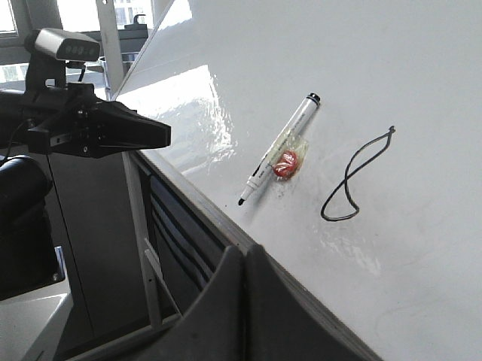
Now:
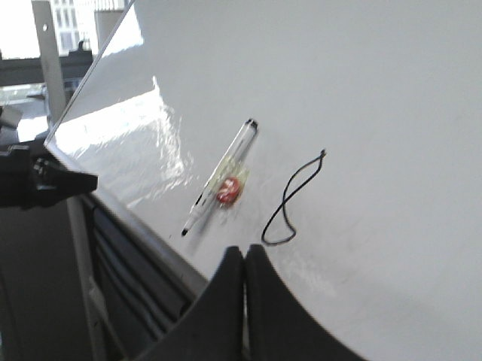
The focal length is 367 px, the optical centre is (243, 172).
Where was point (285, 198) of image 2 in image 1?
[347, 174]
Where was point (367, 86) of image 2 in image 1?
[446, 58]
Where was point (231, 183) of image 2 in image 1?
[290, 156]
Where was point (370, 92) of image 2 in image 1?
[450, 64]
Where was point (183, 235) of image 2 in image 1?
[239, 204]
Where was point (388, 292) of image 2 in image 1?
[460, 276]
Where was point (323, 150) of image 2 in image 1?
[392, 127]
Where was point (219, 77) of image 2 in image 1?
[279, 48]
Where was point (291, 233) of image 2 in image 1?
[354, 210]
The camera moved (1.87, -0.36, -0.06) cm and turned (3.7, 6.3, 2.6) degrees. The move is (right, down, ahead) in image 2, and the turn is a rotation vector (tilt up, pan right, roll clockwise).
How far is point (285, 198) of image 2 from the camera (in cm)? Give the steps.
Same point in image 1: (347, 174)
Lens distortion: small
With the camera's turn undone = (347, 174) rotated by (-3.7, -6.3, -2.6) degrees = (305, 194)
Shift in x = 305 - 285 = 20 px
Pixels from centre = 305 - 243 = 62 px
Depth = (focal length × move right - pixels from centre × move ahead) / shift = (367 × 1.87 - 62 × (-0.06)) / 20 = (686.29 - (-3.72)) / 20 = 690.01 / 20 = 34.5 cm
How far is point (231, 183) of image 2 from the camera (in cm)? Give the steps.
Same point in image 1: (290, 156)
Lens distortion: small
With the camera's turn undone = (290, 156) rotated by (-3.7, -6.3, -2.6) degrees = (249, 179)
Shift in x = 249 - 231 = 18 px
Pixels from centre = 249 - 243 = 6 px
Depth = (focal length × move right - pixels from centre × move ahead) / shift = (367 × 1.87 - 6 × (-0.06)) / 18 = (686.29 - (-0.36)) / 18 = 686.65 / 18 = 38.1 cm
